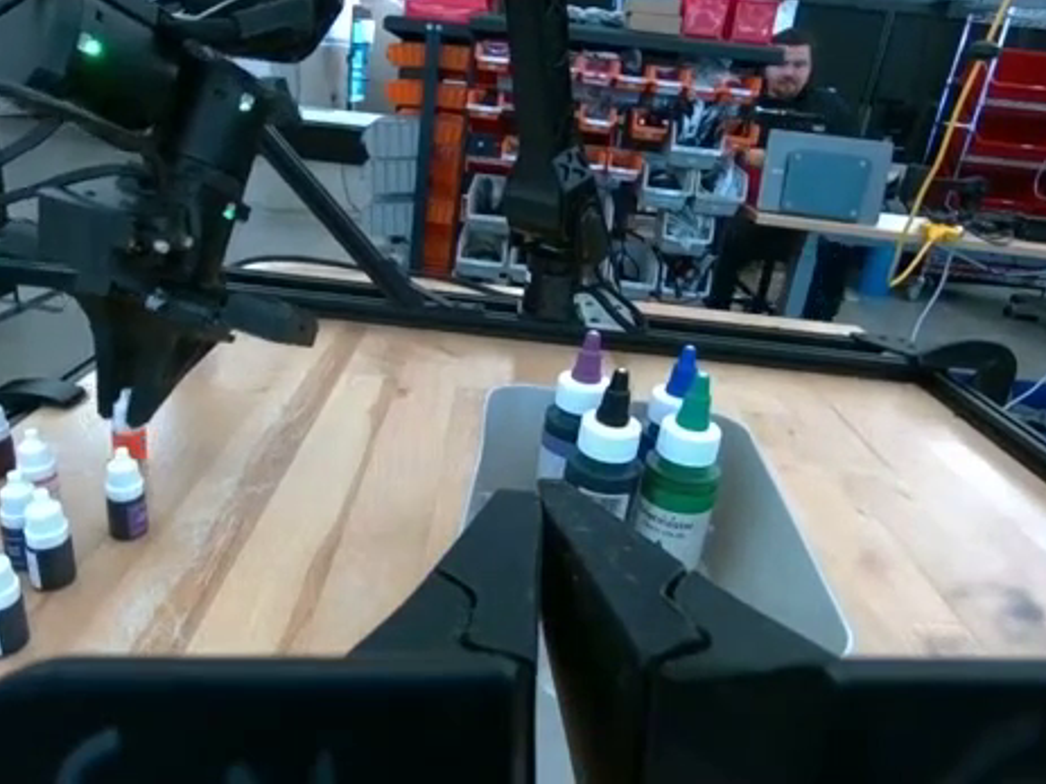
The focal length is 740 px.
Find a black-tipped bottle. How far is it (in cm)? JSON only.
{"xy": [604, 468], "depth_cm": 33.0}
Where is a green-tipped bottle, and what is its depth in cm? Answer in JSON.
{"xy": [669, 514], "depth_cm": 33.8}
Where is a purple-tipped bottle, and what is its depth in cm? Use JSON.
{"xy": [579, 385], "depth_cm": 36.4}
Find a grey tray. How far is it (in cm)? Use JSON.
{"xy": [760, 561], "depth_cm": 31.8}
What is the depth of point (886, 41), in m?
4.075
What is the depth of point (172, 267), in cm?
37.8
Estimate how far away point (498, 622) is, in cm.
6.4
